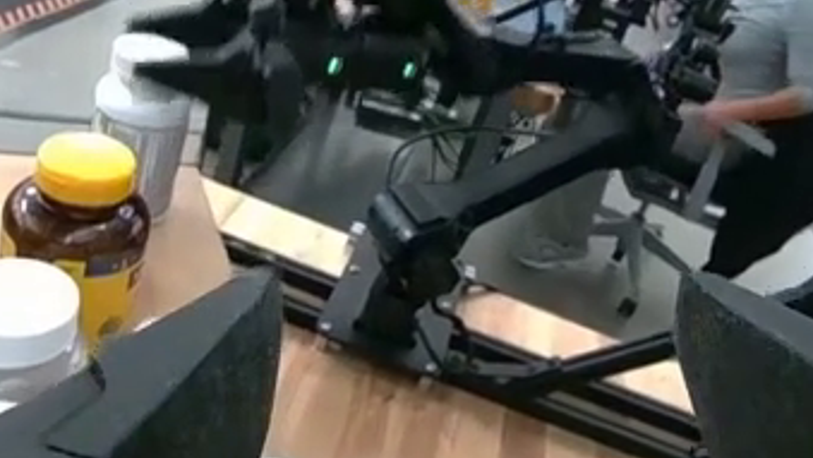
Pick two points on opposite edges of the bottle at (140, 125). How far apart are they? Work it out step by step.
Physical size: about 6.1 cm
Edges: (94, 120), (185, 130)
Size in the image = sqrt((185 - 94)^2 + (130 - 120)^2) = 92 px
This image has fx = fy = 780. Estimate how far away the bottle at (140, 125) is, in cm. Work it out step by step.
Depth = focal length * physical size / size in the image = 780 * 6.1 / 92 = 51.7 cm
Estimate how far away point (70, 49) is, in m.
2.97
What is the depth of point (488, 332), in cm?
80.0
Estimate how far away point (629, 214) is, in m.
2.71
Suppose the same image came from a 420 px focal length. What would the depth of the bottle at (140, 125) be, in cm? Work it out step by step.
Depth = focal length * physical size / size in the image = 420 * 6.1 / 92 = 27.8 cm
